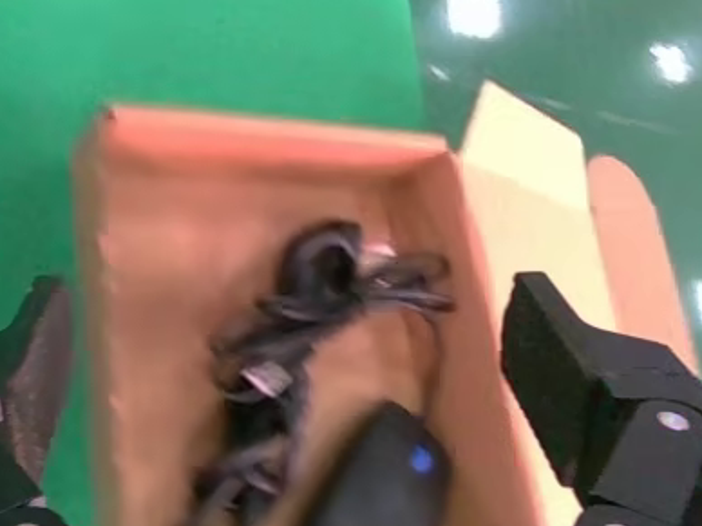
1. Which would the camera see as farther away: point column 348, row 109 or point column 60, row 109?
point column 348, row 109
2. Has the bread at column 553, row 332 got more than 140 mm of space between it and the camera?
I can't tell, because I don't see any bread.
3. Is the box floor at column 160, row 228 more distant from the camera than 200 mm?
yes
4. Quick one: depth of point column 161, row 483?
307 mm
